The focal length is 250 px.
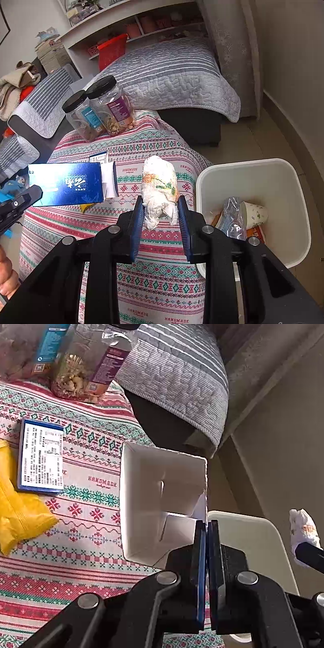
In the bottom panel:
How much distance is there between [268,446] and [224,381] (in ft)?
1.37

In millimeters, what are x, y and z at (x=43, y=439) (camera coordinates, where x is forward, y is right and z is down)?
(281, -148, -54)

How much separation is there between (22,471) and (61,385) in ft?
0.55

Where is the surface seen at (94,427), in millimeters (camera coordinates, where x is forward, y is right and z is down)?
(354, -102, -83)

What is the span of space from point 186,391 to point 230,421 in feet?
1.12

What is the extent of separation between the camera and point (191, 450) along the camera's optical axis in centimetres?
91.0

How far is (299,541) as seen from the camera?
0.673 ft

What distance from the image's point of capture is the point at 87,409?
1.228 feet

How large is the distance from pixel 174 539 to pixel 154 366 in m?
0.39

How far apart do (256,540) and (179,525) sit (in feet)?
1.40

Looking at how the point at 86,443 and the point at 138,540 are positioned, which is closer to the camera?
the point at 138,540

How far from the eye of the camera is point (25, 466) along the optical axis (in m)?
0.25

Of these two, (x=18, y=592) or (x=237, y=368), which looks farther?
(x=237, y=368)

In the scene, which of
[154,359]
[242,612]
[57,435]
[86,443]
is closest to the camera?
[242,612]

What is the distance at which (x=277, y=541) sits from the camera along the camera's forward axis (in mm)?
477

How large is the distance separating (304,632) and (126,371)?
0.47 m

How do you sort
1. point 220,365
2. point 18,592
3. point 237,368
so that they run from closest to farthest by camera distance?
point 18,592
point 220,365
point 237,368

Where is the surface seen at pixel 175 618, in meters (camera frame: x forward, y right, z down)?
(0.069, 0.003, 0.040)

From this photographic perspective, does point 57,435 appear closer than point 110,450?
Yes

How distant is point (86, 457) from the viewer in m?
0.34

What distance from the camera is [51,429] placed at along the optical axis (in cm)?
29.3

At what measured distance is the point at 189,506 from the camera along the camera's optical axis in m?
0.14

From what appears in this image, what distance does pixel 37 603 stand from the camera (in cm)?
20.9
